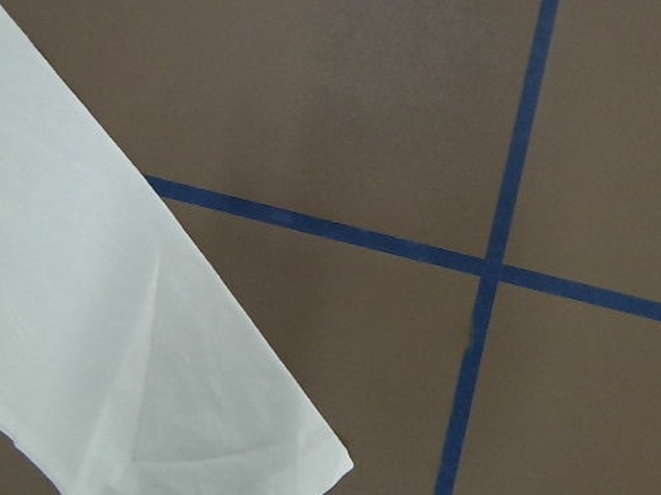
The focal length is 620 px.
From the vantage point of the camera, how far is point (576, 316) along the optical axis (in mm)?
348

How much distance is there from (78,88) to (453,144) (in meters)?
0.217

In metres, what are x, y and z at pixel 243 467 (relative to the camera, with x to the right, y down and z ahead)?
(-0.046, 0.117, 0.332)

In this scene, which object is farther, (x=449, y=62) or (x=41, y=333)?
(x=449, y=62)

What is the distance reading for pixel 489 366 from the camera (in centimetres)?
34.3

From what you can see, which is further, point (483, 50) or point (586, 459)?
point (483, 50)

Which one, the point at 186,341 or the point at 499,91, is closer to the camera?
the point at 186,341

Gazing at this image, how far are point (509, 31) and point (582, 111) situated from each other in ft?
0.203

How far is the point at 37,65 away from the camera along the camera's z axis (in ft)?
1.151

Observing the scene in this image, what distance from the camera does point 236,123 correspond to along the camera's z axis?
1.154 ft

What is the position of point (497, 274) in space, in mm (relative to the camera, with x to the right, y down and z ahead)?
(91, 15, 348)

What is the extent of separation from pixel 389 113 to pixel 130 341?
19.2 cm

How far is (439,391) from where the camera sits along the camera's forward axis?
340 millimetres

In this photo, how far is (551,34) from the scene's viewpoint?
0.364 metres

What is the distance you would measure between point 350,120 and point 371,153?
0.073 ft

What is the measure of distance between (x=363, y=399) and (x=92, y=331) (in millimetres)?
152

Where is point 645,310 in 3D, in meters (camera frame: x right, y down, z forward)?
(0.172, 0.035, 0.349)

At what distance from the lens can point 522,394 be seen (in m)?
0.342

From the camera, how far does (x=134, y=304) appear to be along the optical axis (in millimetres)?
338

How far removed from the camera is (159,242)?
1.124 ft

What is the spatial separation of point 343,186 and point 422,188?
45 millimetres
